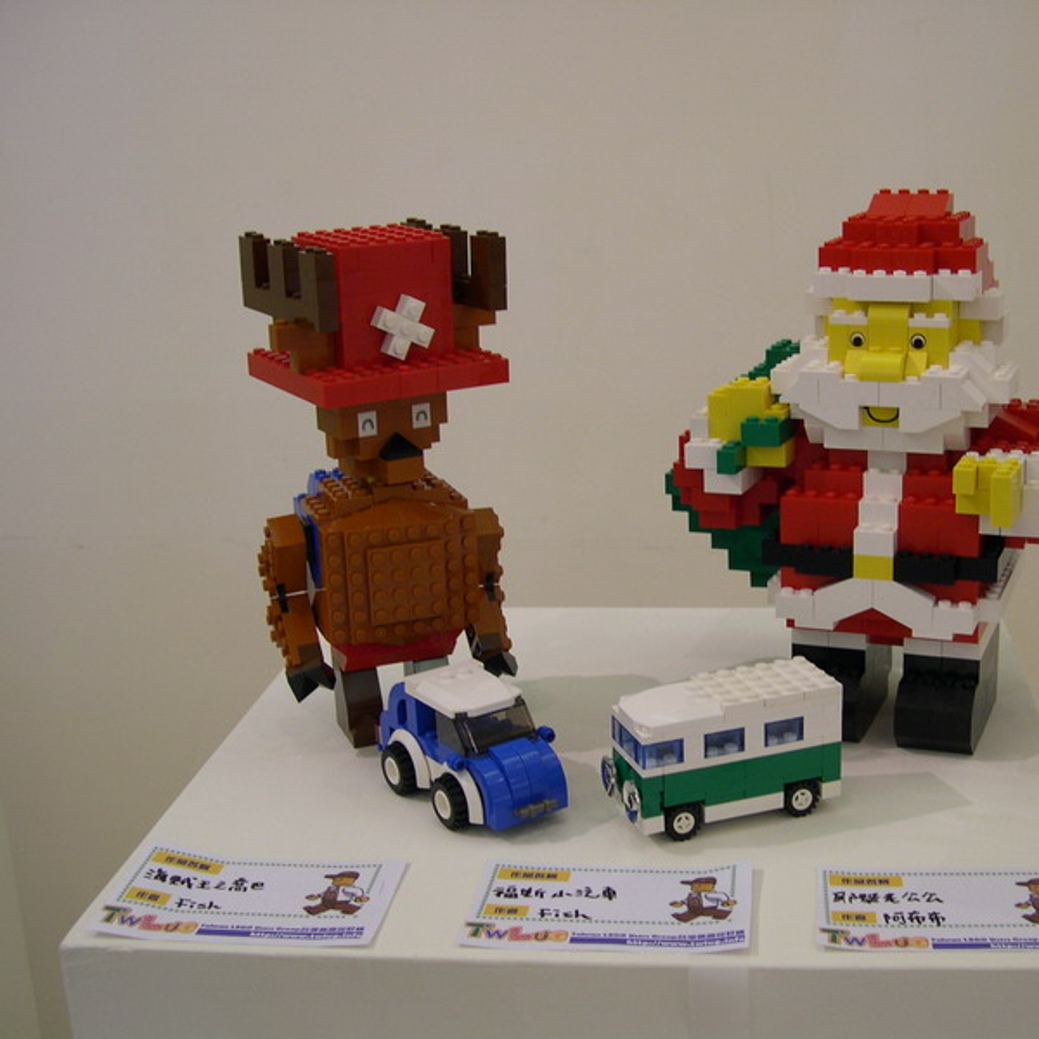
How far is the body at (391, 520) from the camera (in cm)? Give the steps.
Endpoints: (338, 229), (371, 745)
Physical size: about 21.9 cm
Apparent size = sqrt((371 - 338)^2 + (745 - 229)^2) = 517 px
Focal length: about 1520 px
Distance from the camera = focal length * physical size / apparent size = 1520 * 21.9 / 517 = 64.4 cm
